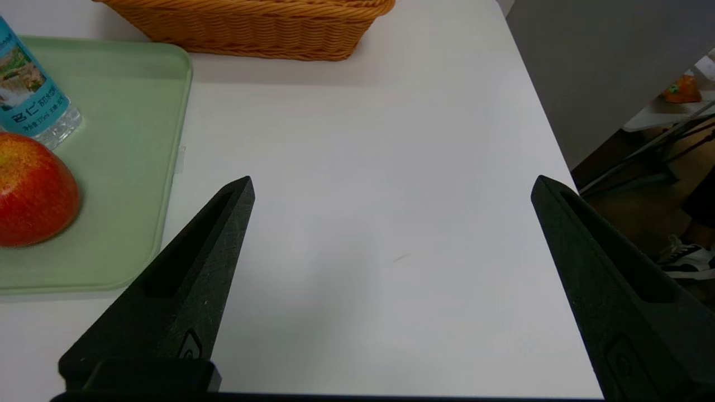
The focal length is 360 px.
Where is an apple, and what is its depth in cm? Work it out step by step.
Position in the image: (38, 185)
Opposite edges: (40, 143), (40, 241)
Apparent size = 241 - 143 = 98 px
Actual size ≈ 7.1 cm
Depth = focal length × actual size / apparent size = 360 × 7.1 / 98 = 26.1 cm
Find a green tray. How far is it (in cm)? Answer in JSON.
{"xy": [123, 79], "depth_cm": 37.1}
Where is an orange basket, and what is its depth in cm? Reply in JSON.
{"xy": [304, 29], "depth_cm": 36.9}
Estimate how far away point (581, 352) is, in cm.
29.7
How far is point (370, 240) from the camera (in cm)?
32.2
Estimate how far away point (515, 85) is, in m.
0.447
